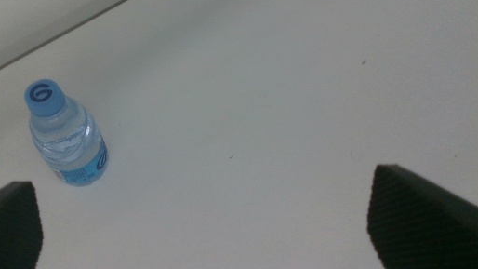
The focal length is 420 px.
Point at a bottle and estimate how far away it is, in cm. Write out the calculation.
Location: (68, 140)
Edge pixels: (35, 146), (92, 117)
Size in pixels = √((92 − 35)² + (146 − 117)²) = 64 px
Actual size ≈ 6.2 cm
Distance = focal length × actual size / size in pixels = 420 × 6.2 / 64 = 40.7 cm
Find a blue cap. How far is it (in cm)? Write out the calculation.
Location: (43, 96)
Edge pixels: (27, 106), (61, 90)
Size in pixels = √((61 − 27)² + (106 − 90)²) = 38 px
Actual size ≈ 3.2 cm
Distance = focal length × actual size / size in pixels = 420 × 3.2 / 38 = 35.4 cm
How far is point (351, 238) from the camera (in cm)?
45.9
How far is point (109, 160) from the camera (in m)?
0.516
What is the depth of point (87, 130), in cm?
43.1
